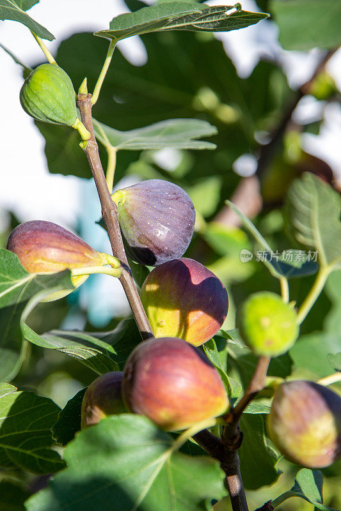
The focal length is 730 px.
Input: Which object, the fig tree branch at (112, 218) or the shaded leaf at (158, 135), has more distance to the camera?
1. the shaded leaf
2. the fig tree branch
Output: 1
Input: What's farther from the viewpoint: the spot at pixel (245, 364) or the spot at pixel (92, 45)?
1. the spot at pixel (245, 364)
2. the spot at pixel (92, 45)
Output: 2
Input: From the camera, how far is the spot at pixel (301, 35)?
1. 0.240 metres
2. 0.911 metres
3. 0.468 metres
Output: 3
Input: Range to the spot at pixel (317, 4)?
1. 0.098 metres
2. 0.045 metres
3. 0.471 metres
4. 0.215 metres
Output: 3
